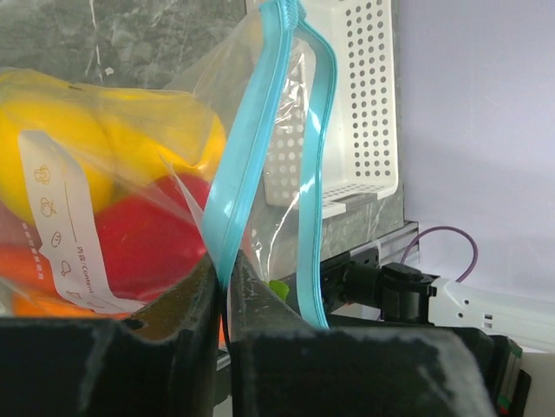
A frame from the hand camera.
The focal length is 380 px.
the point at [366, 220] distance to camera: 679 millimetres
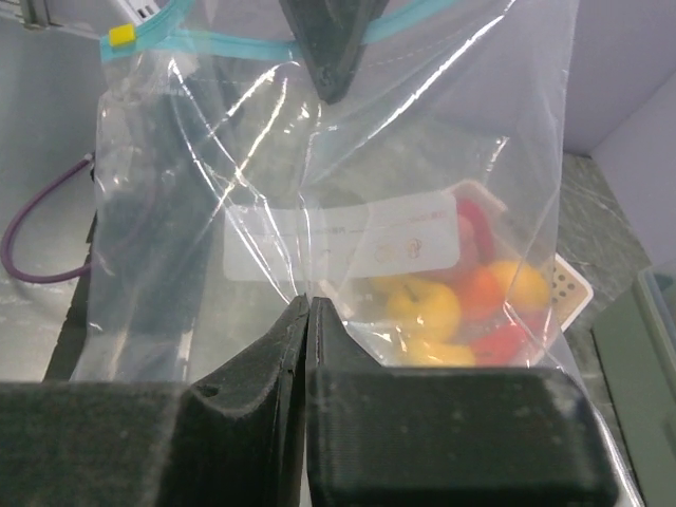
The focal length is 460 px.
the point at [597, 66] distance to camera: 783 millimetres
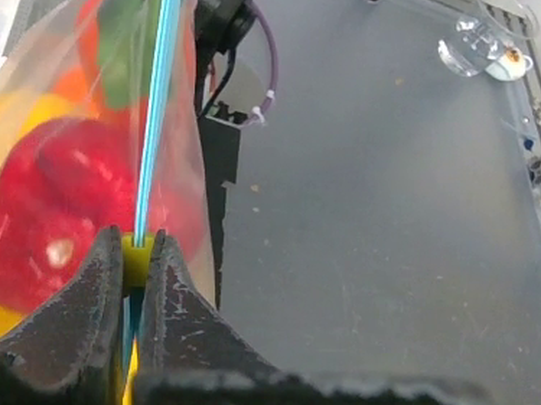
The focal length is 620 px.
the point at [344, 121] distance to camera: 702 millimetres
